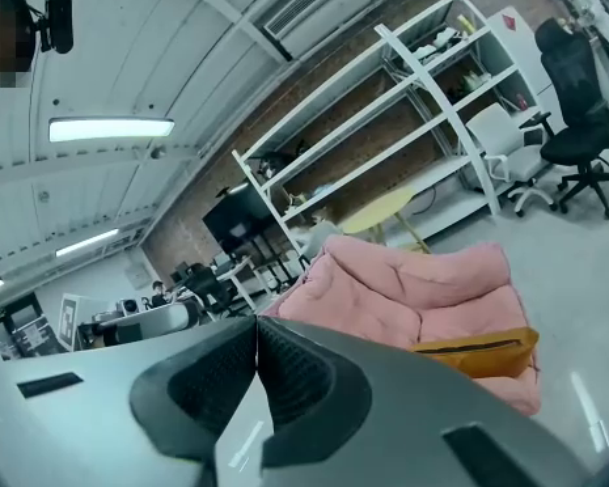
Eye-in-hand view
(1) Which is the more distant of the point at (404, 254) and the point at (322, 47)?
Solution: the point at (322, 47)
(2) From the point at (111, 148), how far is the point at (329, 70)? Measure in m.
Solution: 2.86 m
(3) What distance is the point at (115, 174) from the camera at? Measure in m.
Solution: 1.88 m
